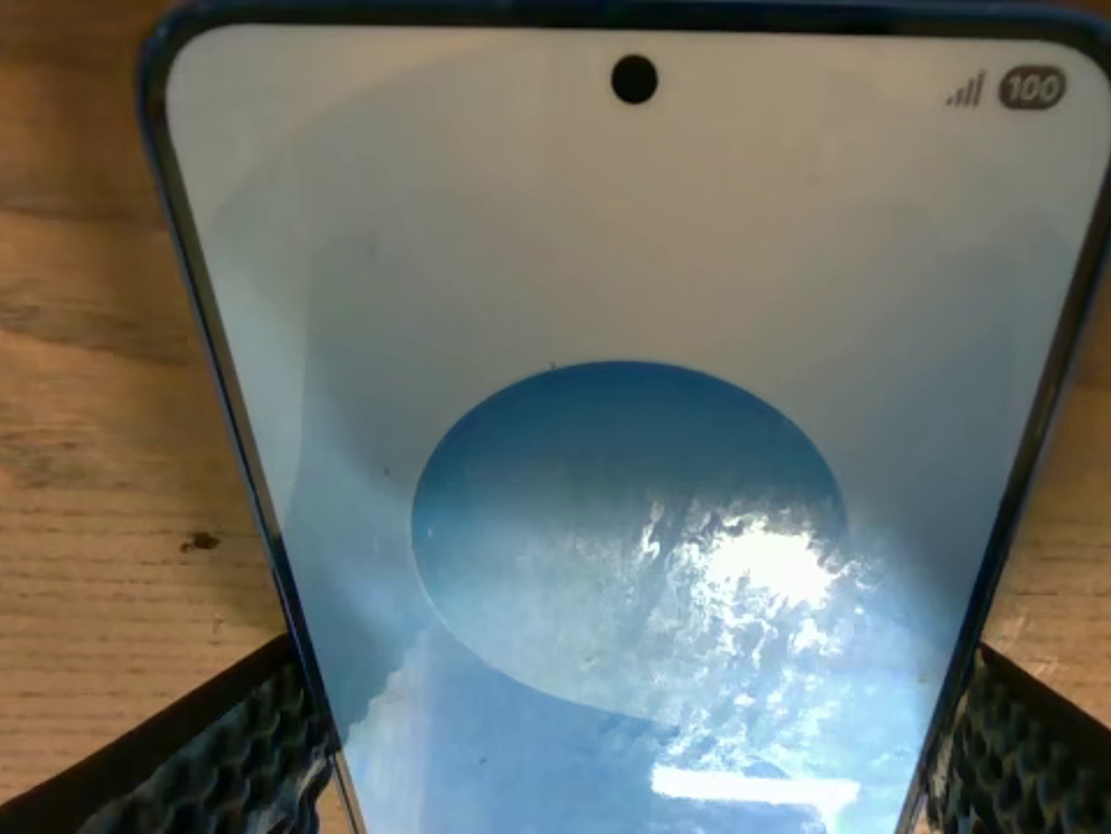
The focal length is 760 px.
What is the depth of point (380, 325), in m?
0.06
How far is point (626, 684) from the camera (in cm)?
8.3
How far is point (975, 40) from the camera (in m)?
0.05
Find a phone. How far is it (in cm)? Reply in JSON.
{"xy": [644, 265], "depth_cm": 6.1}
